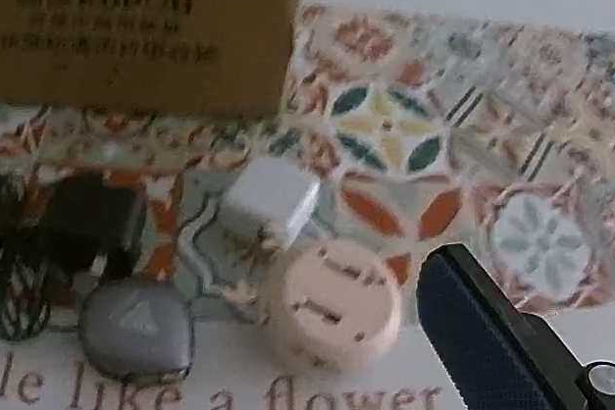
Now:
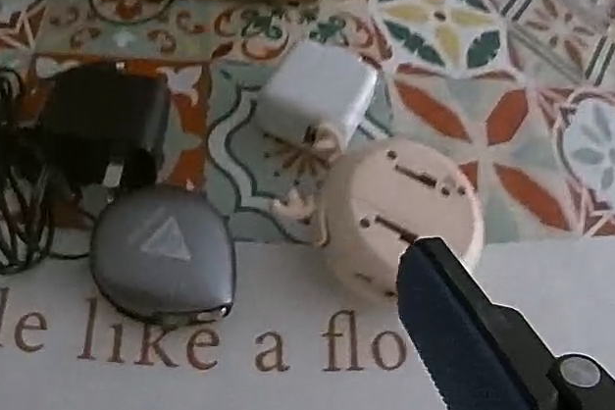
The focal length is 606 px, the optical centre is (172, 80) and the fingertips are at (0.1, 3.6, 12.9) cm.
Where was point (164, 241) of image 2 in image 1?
[137, 319]
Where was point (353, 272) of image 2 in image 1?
[288, 345]
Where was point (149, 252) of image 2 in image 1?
[126, 327]
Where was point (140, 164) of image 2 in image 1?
[120, 258]
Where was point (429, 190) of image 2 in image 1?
[352, 281]
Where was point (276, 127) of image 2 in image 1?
[234, 227]
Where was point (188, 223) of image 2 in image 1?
[158, 305]
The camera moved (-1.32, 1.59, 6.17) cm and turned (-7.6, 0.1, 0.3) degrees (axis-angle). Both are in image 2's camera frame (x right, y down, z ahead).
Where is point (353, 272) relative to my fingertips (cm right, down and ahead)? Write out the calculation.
Match in image 1: (288, 345)
Lens distortion: noticeable, but triangulation still works here
With the camera's turn undone = (288, 345) rotated by (7.6, -0.1, -0.3) degrees = (283, 253)
Parallax in x = 283 - 353 = -70 px
Pixels from centre = 283 - 172 = 111 px
Depth = (focal length * move right - pixels from centre * move ahead) / parallax = (606 * (-1.32) - 111 * 6.17) / (-70) = (-799.92 - 684.87) / (-70) = -1484.79 / (-70) = 21.2 cm
Right of the camera ≈ 6.8 cm
Down from the camera ≈ 7.2 cm
From the fingertips = (right, down, depth) - fingertips = (6.8, 7.2, 21.2) - (0.1, 3.6, 12.9) = (6.7, 3.6, 8.3) cm
Would the fingertips close on that exact spot? no
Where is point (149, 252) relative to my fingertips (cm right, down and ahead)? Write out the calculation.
Match in image 1: (126, 327)
Lens distortion: too large to triangulate
Estimated depth ≈ 20.9 cm
Right of the camera ≈ -0.8 cm
Down from the camera ≈ 6.1 cm
From the fingertips = (right, down, depth) - fingertips = (-0.8, 6.1, 20.9) - (0.1, 3.6, 12.9) = (-0.9, 2.5, 8.0) cm
Would the fingertips close on that exact spot? no
